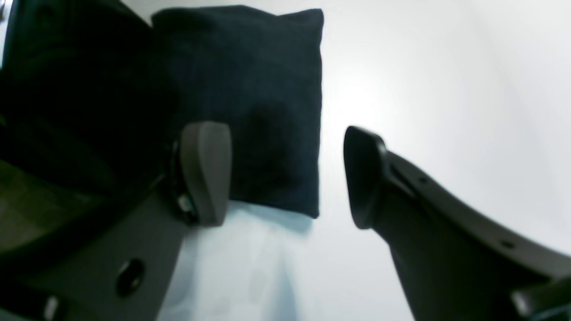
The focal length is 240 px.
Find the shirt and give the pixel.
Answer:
(267, 112)

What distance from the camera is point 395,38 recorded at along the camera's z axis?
229mm

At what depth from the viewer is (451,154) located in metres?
0.188

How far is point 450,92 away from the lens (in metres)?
0.208

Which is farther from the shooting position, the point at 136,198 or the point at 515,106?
the point at 515,106

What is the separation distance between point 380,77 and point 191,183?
7.50 inches

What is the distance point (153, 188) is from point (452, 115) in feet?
0.731

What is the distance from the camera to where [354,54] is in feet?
0.725

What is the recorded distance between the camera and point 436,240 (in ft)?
0.202

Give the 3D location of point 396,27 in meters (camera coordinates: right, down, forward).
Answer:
(0.105, -0.128, 0.233)

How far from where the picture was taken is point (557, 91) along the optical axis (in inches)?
8.26

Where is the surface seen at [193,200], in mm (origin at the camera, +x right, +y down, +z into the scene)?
(-33, 14, 86)

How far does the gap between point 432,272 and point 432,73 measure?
0.675 ft

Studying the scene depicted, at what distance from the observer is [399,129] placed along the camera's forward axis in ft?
0.640

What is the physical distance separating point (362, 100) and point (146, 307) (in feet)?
0.635

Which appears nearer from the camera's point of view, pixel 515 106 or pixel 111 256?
pixel 111 256

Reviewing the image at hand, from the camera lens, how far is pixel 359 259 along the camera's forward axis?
0.529 feet

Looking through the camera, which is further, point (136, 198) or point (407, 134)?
point (407, 134)
